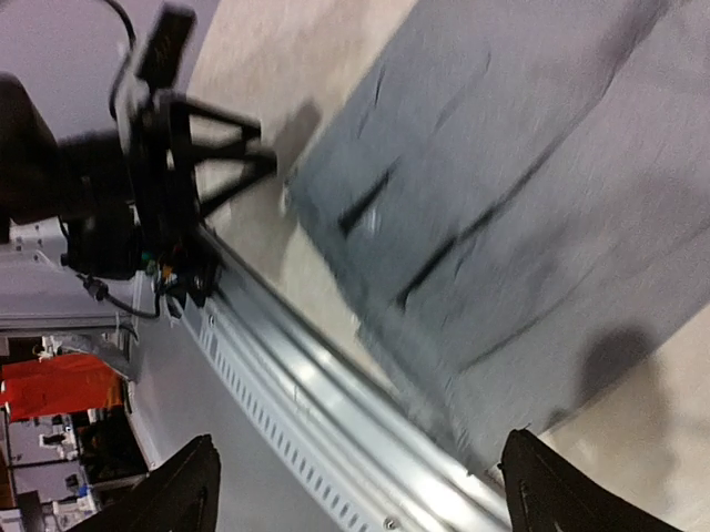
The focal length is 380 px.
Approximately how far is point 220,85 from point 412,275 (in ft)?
1.209

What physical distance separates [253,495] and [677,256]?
0.420 m

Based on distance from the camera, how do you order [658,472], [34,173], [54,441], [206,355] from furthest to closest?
[54,441], [206,355], [34,173], [658,472]

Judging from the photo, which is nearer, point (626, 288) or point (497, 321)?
point (626, 288)

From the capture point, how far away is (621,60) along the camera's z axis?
133mm

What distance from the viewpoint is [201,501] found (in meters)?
0.081

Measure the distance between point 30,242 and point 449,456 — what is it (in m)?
0.444

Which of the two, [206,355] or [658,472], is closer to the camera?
[658,472]

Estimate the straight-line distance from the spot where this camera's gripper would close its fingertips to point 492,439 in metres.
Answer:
0.126

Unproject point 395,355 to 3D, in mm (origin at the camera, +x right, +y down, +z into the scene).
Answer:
(24, 56, 230)

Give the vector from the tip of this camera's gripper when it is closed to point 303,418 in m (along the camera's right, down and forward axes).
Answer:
(-0.045, 0.072, 0.196)

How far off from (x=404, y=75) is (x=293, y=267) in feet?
0.554

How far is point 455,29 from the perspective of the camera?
19.7cm

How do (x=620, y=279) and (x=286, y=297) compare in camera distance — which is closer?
(x=620, y=279)

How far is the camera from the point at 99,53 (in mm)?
408

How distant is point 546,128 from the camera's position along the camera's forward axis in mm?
163

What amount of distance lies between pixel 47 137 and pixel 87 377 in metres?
0.758

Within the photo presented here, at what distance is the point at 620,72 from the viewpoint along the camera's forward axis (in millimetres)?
134

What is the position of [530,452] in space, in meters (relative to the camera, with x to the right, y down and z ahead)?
(0.043, 0.046, 0.079)

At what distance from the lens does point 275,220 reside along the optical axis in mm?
322

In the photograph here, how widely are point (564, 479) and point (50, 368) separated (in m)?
0.949

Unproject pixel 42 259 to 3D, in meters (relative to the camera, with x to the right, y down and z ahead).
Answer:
(-0.343, -0.005, 0.315)

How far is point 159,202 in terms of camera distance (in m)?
0.220

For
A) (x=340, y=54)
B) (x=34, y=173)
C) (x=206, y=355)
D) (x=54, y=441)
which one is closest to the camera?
(x=34, y=173)

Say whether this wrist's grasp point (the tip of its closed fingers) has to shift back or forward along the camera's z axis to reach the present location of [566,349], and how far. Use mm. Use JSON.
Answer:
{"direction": "forward", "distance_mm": 68}

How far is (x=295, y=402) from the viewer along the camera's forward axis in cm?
29.5

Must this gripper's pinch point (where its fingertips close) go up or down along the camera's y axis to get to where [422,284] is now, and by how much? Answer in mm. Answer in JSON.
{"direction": "up", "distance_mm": 42}
